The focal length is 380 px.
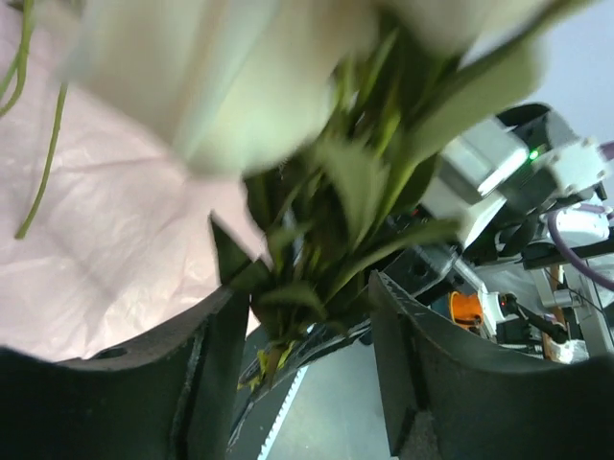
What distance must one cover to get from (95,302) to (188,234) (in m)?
0.139

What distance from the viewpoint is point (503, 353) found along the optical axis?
0.071 m

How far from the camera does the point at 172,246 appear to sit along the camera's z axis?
45.8 centimetres

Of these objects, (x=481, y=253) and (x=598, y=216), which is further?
(x=598, y=216)

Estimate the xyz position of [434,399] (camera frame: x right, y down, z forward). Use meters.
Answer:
(0.021, 0.029, 0.064)

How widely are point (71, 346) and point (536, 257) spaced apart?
539mm

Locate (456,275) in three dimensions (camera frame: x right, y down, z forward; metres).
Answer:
(0.072, 0.022, 0.187)

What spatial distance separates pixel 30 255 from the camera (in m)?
0.338

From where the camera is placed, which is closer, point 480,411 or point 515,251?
point 480,411

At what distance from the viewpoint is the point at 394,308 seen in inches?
4.01

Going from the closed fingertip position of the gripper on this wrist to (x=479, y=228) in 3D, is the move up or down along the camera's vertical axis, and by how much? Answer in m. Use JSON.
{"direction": "up", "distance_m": 0.020}

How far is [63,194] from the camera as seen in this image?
37.4 centimetres

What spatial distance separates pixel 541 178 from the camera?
15.3 centimetres

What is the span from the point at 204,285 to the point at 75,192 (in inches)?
7.19

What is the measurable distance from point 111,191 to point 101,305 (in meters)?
0.126

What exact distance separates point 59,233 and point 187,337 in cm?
35.7

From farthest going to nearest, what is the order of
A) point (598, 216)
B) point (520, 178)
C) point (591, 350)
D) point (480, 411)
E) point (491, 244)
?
point (591, 350) > point (598, 216) > point (491, 244) > point (520, 178) > point (480, 411)

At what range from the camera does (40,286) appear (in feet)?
1.107

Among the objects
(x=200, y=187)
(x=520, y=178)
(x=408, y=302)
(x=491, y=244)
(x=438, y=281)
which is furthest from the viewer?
(x=200, y=187)

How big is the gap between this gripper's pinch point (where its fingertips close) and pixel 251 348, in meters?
0.402

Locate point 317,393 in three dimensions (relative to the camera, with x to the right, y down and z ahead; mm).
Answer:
(8, 259, 598)

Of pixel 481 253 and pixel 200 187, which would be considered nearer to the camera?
pixel 481 253

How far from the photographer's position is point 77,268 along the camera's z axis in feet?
1.199

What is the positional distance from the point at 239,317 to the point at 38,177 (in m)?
0.352

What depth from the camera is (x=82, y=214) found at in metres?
0.383

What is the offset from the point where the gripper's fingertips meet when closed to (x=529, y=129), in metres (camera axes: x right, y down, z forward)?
(0.122, -0.075, 0.057)

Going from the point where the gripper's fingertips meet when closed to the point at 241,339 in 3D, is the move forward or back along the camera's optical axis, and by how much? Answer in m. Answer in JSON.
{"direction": "back", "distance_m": 0.031}
